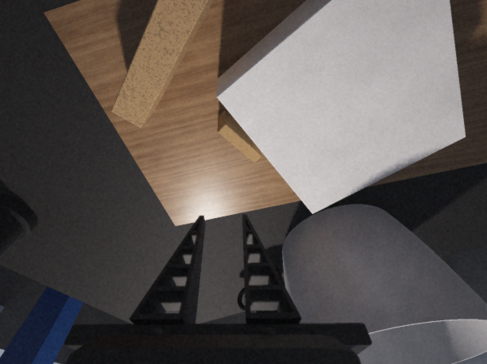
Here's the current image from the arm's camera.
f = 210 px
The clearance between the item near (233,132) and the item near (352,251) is 17 centimetres.
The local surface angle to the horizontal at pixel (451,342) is 90 degrees.
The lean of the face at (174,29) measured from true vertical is 90 degrees.
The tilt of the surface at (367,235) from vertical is 6 degrees.
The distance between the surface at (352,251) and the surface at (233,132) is 22 centimetres.
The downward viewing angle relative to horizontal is 52 degrees.
